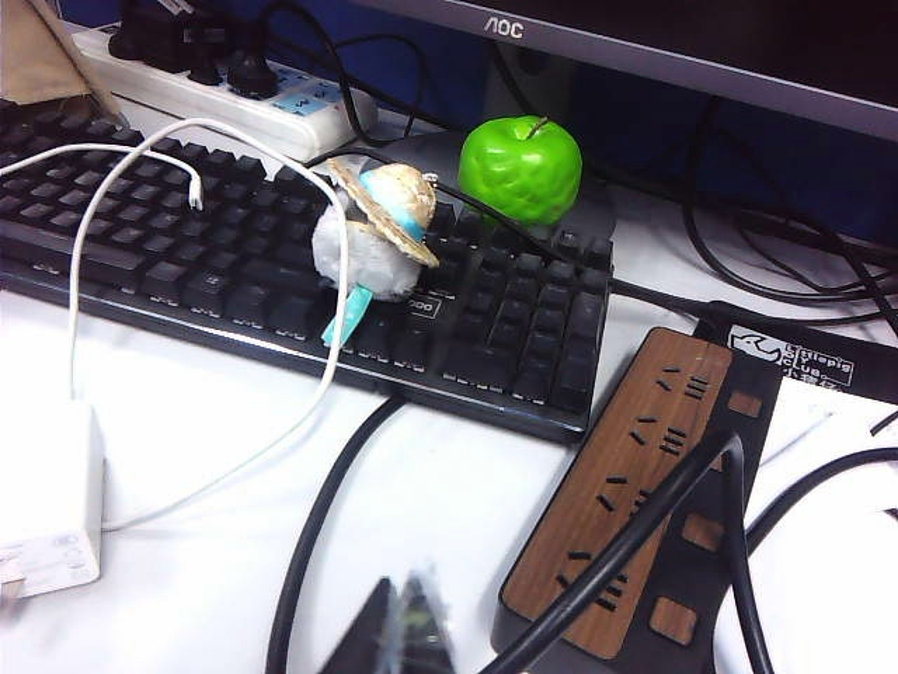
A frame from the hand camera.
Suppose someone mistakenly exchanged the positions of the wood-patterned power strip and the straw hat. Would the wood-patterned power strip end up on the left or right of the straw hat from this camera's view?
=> left
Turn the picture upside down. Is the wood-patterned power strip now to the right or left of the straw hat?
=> left
